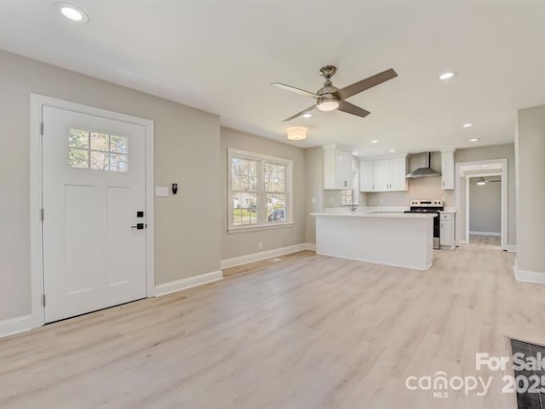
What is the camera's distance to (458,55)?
8.08ft

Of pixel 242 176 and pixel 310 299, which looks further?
pixel 242 176

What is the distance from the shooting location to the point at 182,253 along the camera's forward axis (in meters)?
3.62

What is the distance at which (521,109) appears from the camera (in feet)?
12.8

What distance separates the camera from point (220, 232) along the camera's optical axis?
177 inches

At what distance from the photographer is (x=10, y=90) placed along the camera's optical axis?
2.36 meters

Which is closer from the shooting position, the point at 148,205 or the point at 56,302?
the point at 56,302

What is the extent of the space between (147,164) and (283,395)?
113 inches

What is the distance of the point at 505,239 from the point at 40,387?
8.57 metres

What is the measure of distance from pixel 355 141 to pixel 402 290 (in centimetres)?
358

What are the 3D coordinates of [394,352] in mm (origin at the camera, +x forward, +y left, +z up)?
(2076, -965, -1172)

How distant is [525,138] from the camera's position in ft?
12.8

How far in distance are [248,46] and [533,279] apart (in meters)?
4.99

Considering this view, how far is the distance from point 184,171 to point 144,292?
167cm

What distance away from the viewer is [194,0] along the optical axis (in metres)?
1.77

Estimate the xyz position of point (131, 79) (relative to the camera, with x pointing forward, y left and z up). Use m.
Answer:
(2.91, 1.60, 1.41)

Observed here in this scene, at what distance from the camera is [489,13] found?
1.94 m

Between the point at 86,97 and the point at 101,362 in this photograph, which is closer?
the point at 101,362

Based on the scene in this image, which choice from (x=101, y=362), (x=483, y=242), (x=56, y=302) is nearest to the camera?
(x=101, y=362)

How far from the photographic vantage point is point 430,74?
2815 mm

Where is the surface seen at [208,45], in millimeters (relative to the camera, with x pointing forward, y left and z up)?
(2290, 572, 1414)

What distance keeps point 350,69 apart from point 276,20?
105 cm

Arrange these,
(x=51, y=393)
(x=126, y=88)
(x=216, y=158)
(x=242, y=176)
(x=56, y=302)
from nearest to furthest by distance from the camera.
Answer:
1. (x=51, y=393)
2. (x=56, y=302)
3. (x=126, y=88)
4. (x=216, y=158)
5. (x=242, y=176)
